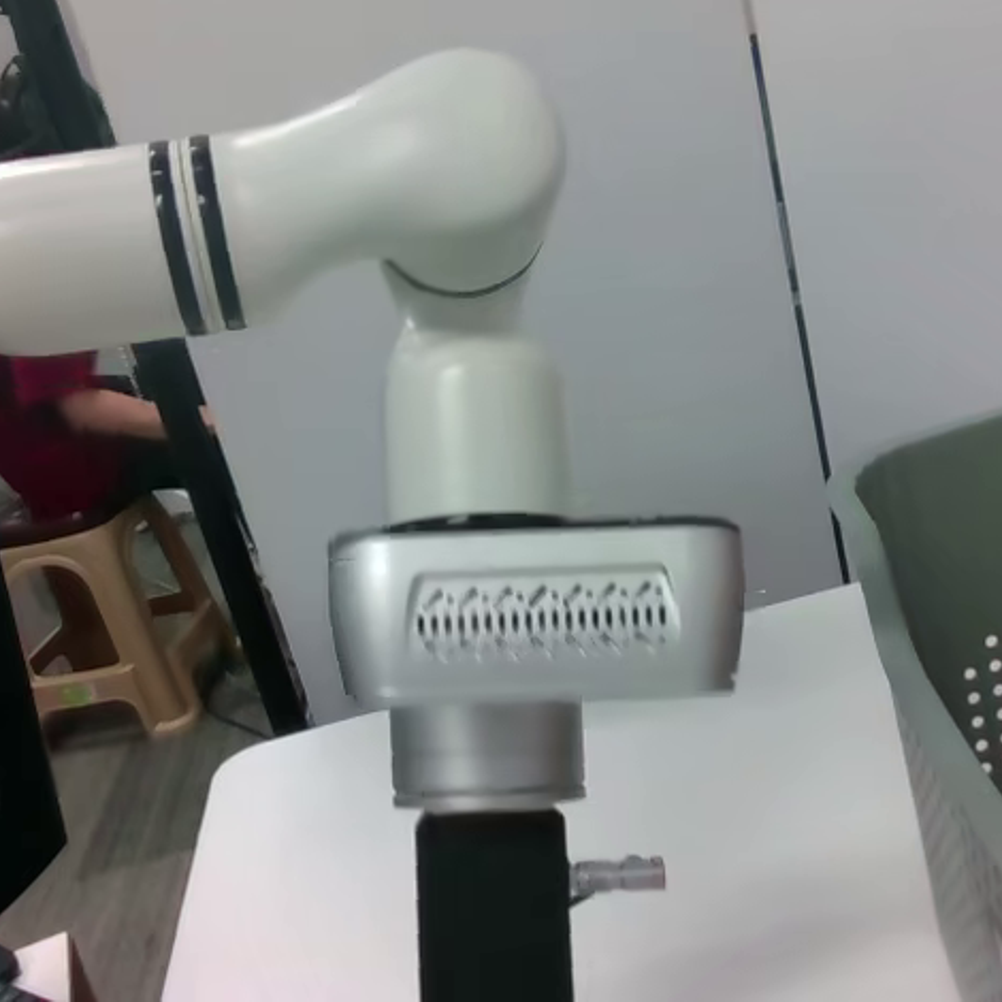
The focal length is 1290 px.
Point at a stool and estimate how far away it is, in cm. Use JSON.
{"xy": [111, 644], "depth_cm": 252.4}
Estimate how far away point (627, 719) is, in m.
0.697
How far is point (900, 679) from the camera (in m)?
0.379
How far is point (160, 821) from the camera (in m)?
2.130
